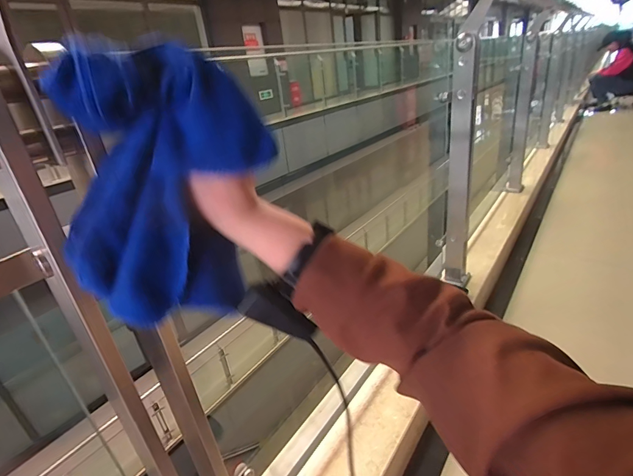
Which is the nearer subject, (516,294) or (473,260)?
(473,260)

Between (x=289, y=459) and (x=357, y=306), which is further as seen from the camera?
(x=289, y=459)

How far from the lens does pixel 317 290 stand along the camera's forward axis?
0.302 meters

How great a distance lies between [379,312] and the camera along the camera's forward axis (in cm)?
29.3

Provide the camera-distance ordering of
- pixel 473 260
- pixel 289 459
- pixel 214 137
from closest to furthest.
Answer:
pixel 214 137
pixel 289 459
pixel 473 260

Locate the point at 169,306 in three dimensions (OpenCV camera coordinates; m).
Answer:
(-0.113, 0.052, 0.284)

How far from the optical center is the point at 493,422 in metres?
0.240

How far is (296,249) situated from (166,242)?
0.103 metres

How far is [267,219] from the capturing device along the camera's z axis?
1.005 feet

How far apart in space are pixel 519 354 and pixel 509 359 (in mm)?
11

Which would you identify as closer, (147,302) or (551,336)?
(147,302)

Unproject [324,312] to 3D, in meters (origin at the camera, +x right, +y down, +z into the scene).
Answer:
(0.007, 0.062, 0.305)

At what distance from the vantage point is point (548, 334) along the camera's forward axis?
1.604 m

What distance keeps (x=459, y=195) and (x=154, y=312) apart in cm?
111.1

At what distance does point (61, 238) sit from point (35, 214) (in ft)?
0.081

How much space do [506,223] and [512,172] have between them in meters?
0.362

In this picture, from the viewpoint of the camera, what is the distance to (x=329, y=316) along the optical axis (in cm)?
30.5

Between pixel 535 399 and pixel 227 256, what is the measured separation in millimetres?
259

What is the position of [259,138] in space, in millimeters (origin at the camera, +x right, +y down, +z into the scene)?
(-44, -77, 283)

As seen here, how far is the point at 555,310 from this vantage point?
5.104 ft

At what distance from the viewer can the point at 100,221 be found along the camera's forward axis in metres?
0.281

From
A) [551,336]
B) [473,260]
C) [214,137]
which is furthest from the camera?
[551,336]

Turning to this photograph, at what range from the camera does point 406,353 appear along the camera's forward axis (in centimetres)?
29.4
